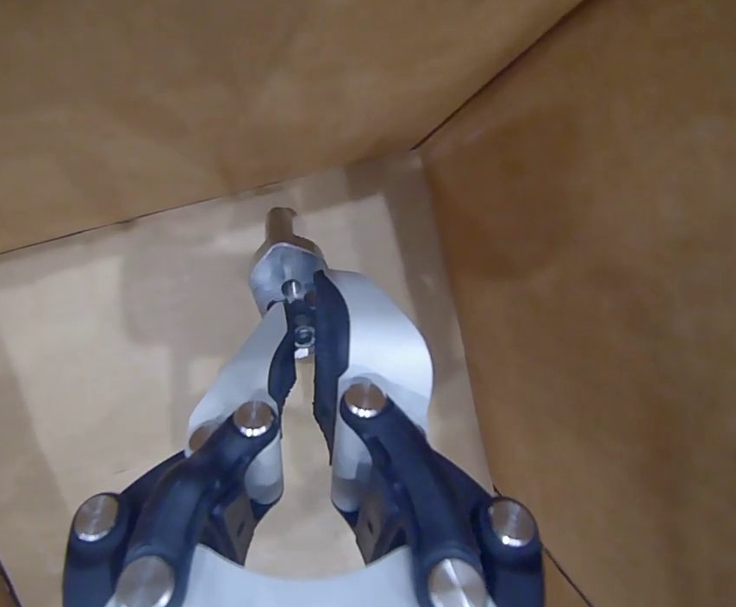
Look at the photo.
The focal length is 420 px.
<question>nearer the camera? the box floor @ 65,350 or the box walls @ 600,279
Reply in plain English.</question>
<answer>Of the box floor @ 65,350 and the box walls @ 600,279, the one in front from the camera's view is the box walls.</answer>
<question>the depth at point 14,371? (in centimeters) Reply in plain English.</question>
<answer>Point 14,371 lies at roughly 13.9 cm from the camera.</answer>
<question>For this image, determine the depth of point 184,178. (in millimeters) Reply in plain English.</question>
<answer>Relative to the camera, point 184,178 sits at a depth of 106 mm.</answer>
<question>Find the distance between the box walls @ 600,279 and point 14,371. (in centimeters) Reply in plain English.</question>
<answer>The segment joining the box walls @ 600,279 and point 14,371 has a length of 19.2 cm.</answer>
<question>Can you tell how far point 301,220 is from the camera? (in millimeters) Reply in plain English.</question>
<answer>The depth of point 301,220 is 149 mm.</answer>
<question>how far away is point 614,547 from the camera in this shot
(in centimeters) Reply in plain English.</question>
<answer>From where the picture was taken, point 614,547 is about 10.1 cm away.</answer>
